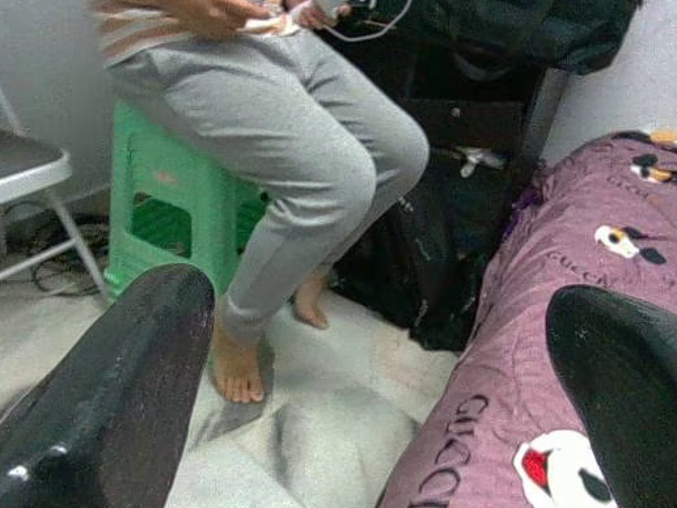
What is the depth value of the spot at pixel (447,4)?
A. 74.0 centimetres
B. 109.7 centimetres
B
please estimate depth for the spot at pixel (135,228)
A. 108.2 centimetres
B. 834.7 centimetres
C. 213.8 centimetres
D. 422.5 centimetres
A
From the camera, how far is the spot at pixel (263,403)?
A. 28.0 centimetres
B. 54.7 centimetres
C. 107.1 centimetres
C
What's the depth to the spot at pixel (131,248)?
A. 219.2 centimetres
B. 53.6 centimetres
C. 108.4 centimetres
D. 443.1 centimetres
C
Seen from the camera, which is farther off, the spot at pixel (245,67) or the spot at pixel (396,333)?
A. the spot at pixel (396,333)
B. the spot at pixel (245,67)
A
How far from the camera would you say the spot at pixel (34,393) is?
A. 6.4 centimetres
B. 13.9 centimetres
A
